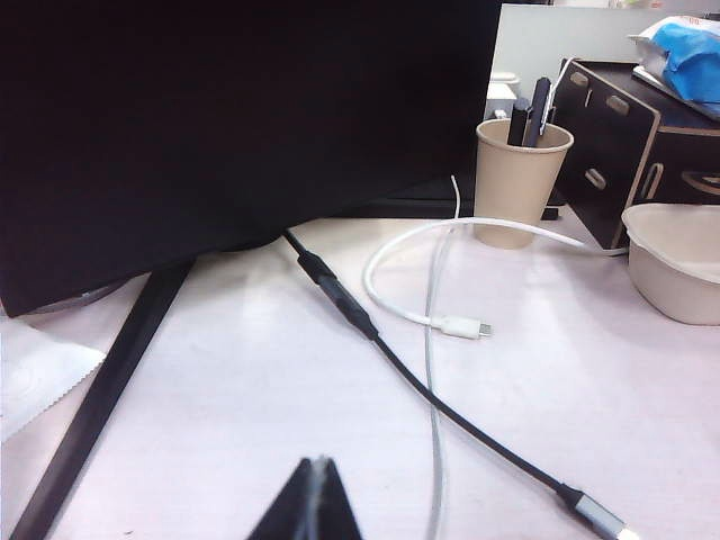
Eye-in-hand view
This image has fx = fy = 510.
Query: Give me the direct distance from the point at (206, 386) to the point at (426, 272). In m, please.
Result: around 0.188 m
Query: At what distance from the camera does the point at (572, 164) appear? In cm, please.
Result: around 50.7 cm
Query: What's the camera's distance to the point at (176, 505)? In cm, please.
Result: around 23.4 cm
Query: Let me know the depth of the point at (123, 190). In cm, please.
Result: around 28.1 cm
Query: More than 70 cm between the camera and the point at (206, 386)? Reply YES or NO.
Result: NO
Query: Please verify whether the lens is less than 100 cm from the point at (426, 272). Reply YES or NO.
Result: YES
